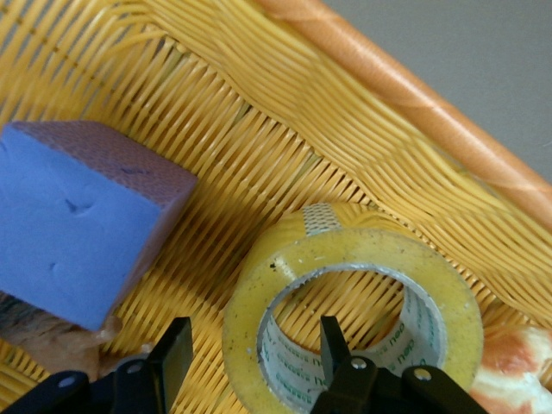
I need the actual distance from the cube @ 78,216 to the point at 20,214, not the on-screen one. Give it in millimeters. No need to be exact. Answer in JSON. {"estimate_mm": 20}
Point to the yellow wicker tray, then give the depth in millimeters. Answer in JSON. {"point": [405, 99], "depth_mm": 103}
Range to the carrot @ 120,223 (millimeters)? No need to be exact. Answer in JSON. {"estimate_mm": null}
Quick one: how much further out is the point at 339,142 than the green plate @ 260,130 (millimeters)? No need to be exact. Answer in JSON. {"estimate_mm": null}
